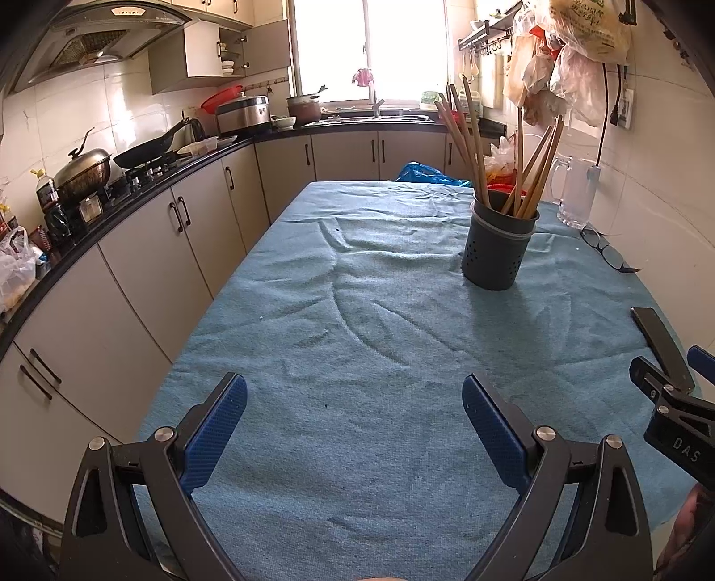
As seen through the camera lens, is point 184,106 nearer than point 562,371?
No

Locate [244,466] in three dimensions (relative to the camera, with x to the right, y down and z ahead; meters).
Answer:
(-0.082, 0.124, 0.162)

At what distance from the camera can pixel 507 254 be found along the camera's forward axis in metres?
0.268

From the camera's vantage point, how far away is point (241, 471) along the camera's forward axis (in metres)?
0.159

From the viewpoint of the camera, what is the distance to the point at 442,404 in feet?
0.661

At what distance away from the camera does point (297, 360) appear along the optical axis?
24.0 centimetres

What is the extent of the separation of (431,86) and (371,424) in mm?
2124

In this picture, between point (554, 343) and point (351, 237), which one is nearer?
point (554, 343)

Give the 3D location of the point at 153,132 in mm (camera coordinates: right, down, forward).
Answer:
(-1191, -979, 1066)

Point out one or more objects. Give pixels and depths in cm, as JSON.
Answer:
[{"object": "dark grey utensil holder", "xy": [496, 243], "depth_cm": 26.5}, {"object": "blue cloth-covered table", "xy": [357, 313], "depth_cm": 28.5}, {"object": "kitchen counter", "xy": [136, 199], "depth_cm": 64.6}]

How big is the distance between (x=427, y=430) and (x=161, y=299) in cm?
99.6

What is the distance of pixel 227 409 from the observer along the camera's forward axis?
9.1cm

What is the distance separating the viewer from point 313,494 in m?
0.149

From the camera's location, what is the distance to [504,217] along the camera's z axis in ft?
0.795

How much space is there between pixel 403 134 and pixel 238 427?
1490mm

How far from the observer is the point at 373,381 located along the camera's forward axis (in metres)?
0.222

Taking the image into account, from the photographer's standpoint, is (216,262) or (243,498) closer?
(243,498)

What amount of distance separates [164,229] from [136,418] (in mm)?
687
